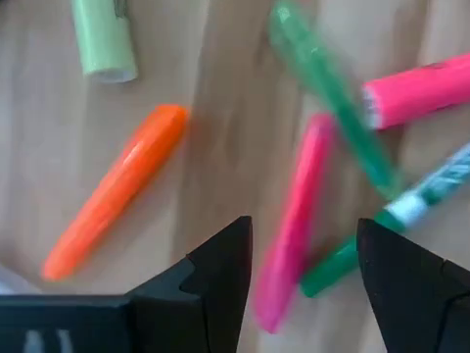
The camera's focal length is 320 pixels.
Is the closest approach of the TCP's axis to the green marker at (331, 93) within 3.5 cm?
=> No.
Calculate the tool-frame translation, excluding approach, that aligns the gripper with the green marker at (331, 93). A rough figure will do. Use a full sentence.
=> The sideways and vertical offset from the gripper's axis to the green marker at (331, 93) is 1 cm right and 4 cm up.
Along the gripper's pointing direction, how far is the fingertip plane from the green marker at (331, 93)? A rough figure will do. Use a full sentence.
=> Measured along the approach axis, the fingertips are short of the green marker at (331, 93) by 3 cm.
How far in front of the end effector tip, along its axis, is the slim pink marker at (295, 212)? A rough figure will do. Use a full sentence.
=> Along the gripper's pointing direction, the slim pink marker at (295, 212) lies ahead of the fingertips by 2 cm.
